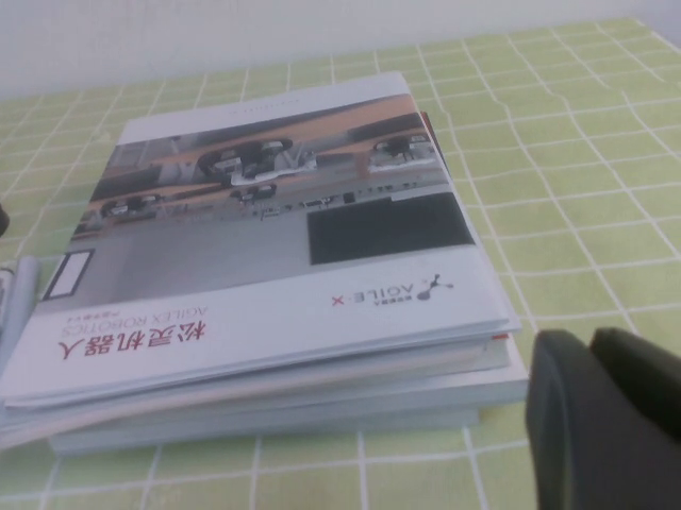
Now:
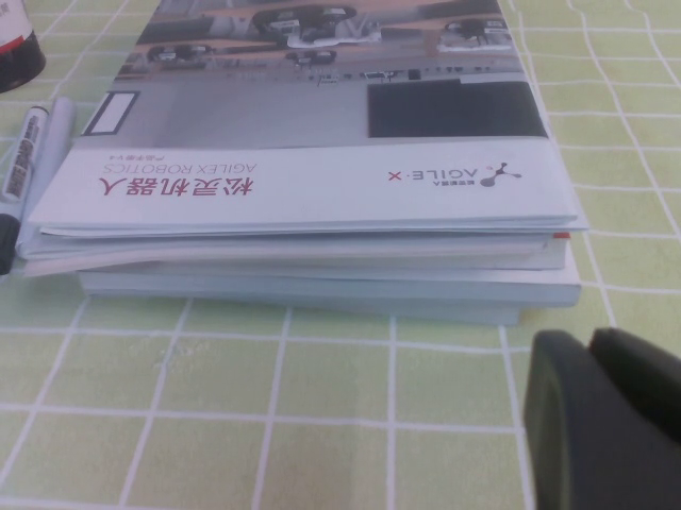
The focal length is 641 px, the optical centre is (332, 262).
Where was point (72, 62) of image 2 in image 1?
[35, 217]
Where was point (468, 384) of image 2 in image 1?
[438, 494]
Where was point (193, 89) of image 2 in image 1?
[144, 239]
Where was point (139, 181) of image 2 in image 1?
[97, 339]
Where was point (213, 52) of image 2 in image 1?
[162, 200]
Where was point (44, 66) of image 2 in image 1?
[7, 225]
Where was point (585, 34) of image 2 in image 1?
[511, 125]
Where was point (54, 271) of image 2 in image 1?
[22, 441]
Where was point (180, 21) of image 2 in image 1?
[130, 173]
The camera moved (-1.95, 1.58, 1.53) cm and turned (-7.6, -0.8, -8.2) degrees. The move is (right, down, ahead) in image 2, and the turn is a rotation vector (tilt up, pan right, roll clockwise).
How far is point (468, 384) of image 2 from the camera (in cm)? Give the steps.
Same point in image 1: (438, 494)
Lens distortion: small
Without the rotation = (438, 494) rotated by (7.6, 0.8, 8.2) degrees = (416, 415)
Parallax in x = 416 - 468 = -52 px
Pixels from centre = 416 - 332 = 84 px
Depth = (focal length * move right - pixels from centre * move ahead) / parallax = (641 * (-1.95) - 84 * 1.53) / (-52) = (-1249.95 - 128.52) / (-52) = -1378.47 / (-52) = 26.5 cm
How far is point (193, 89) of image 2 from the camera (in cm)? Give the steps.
Same point in image 1: (144, 239)
Lens distortion: small
Without the rotation = (144, 239) rotated by (7.6, 0.8, 8.2) degrees = (162, 127)
Parallax in y = 127 - 89 = 38 px
Pixels from centre = 127 - 262 = -135 px
Depth = (focal length * move down - pixels from centre * move ahead) / parallax = (641 * 1.58 - (-135) * 1.53) / 38 = (1012.78 - (-206.55)) / 38 = 1219.33 / 38 = 32.1 cm
